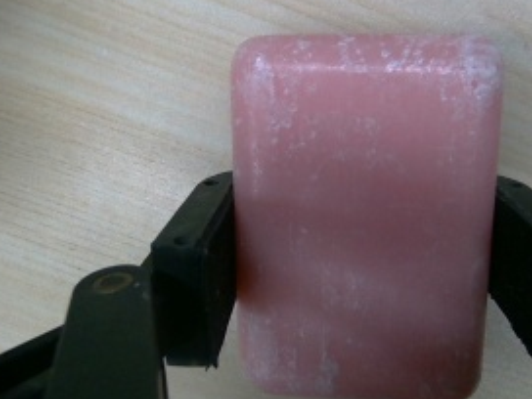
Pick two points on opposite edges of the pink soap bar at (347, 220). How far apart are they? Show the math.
True span ≈ 4.8 cm
Edge pixels: (237, 220), (491, 220)
Span in the image = 491 − 237 = 254 px
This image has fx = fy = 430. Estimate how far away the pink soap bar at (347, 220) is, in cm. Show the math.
Depth = focal length × true span / span in the image = 430 × 4.8 / 254 = 8.1 cm
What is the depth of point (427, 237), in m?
0.078
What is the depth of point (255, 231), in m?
0.082
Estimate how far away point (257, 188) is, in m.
0.080
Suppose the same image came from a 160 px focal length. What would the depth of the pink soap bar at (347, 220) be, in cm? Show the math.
Depth = focal length × true span / span in the image = 160 × 4.8 / 254 = 3.0 cm
